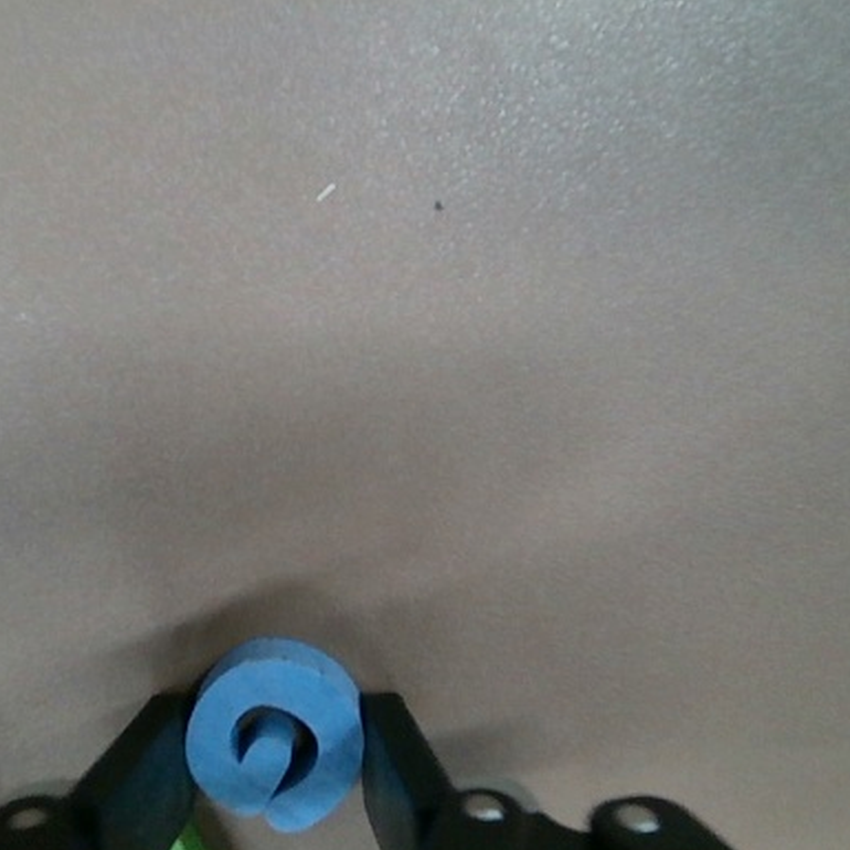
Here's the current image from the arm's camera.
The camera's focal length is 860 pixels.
I'd like to know the width of the blue letter at pixel <272, 736>. (Unit: m) 0.030
What depth would a depth sensor at the camera report for the blue letter at pixel <272, 736> (m)? 0.145
